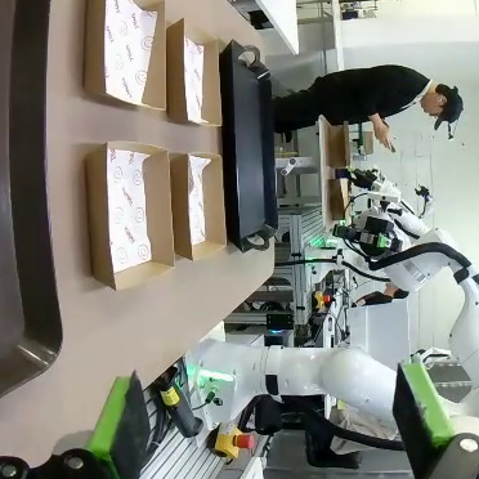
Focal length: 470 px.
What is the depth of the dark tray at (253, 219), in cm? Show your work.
Actual size ≈ 40.5 cm
Opposite edges: (242, 46), (253, 248)
Apparent size = √((253 − 242)² + (248 − 46)²) = 202 px
Distance = focal length × actual size / apparent size = 470 × 40.5 / 202 = 94.2 cm
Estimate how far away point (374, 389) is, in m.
0.897
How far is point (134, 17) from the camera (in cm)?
50.0
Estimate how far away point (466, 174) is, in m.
4.447
